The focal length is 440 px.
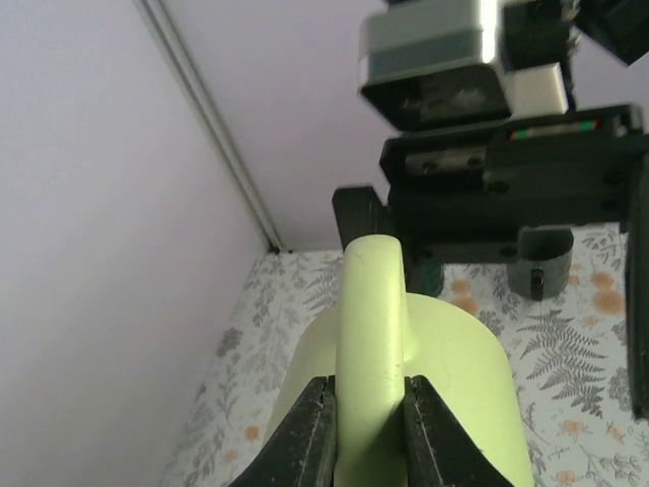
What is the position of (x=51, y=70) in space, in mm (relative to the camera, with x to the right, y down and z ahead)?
(-294, -187, 494)

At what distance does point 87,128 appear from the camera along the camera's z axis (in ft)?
1.747

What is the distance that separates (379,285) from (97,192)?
0.534 m

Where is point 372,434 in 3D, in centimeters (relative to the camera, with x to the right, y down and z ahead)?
(0.7, 2.9, 6.6)

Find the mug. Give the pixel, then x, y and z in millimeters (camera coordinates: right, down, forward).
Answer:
[454,375], at (37, 37, 120)

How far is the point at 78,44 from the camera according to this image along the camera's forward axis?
528 millimetres

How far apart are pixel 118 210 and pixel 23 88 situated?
16.1cm

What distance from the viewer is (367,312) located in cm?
8.8

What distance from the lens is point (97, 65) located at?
1.805ft

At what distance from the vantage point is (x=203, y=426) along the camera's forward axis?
0.635m

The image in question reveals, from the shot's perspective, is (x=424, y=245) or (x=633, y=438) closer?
(x=424, y=245)

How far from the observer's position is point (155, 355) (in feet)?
2.005

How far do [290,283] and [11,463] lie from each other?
0.452 metres

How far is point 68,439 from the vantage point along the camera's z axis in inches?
19.09

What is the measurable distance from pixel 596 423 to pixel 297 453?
54.1 centimetres

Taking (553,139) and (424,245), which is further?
(424,245)

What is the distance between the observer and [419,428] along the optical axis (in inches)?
2.60
